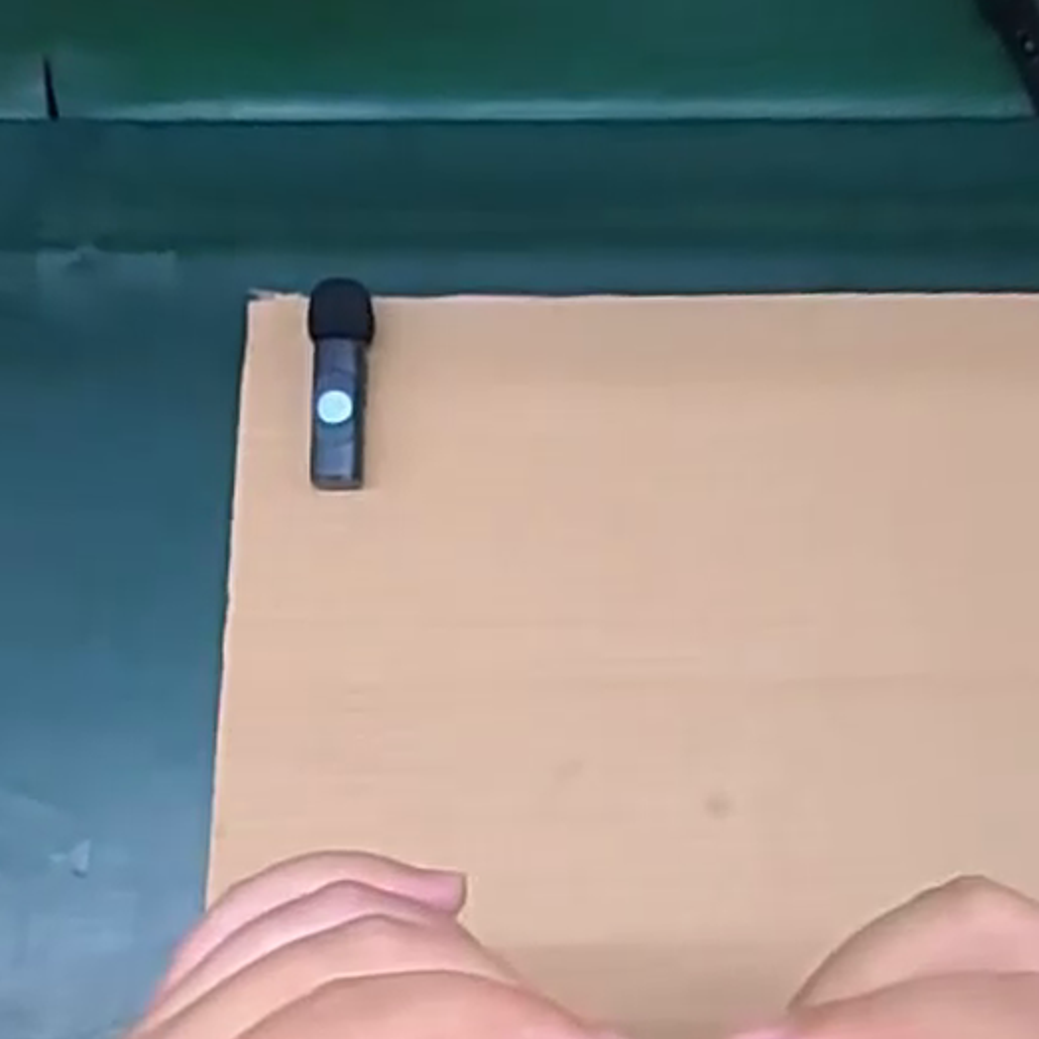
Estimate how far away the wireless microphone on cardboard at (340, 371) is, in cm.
42.4
